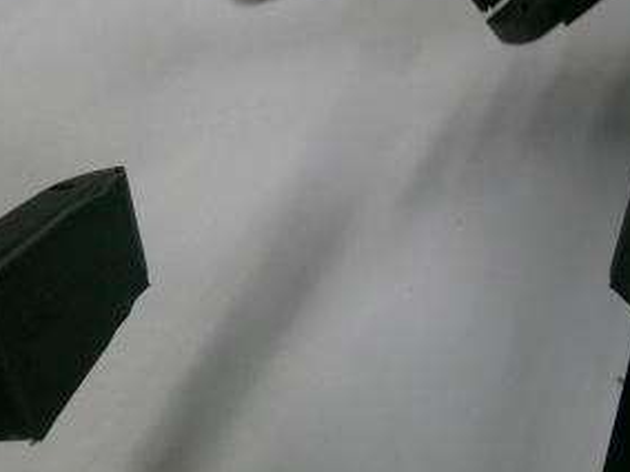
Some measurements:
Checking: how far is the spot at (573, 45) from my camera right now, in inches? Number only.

10.0

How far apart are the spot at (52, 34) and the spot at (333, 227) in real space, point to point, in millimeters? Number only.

134

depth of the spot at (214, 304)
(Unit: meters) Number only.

0.161

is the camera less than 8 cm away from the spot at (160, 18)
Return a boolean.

false

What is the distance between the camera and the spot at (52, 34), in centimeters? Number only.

19.3

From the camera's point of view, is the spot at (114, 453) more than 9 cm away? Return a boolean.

true

